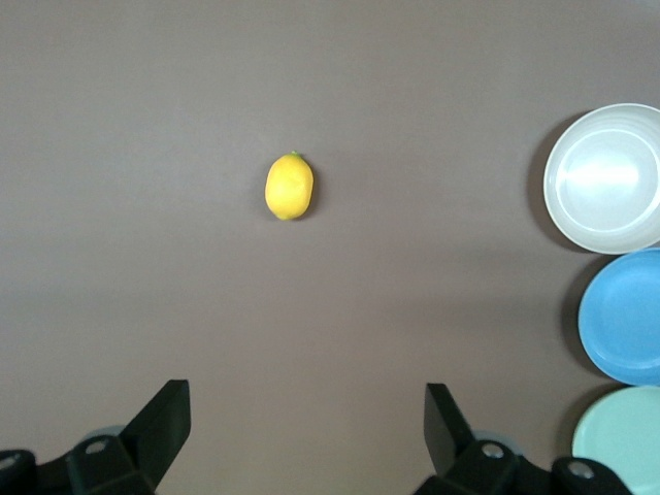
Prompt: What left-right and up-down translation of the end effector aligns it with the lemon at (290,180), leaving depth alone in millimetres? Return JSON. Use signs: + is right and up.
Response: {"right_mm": -46, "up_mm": 122}

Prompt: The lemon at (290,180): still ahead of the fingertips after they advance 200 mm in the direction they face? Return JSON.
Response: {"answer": true}

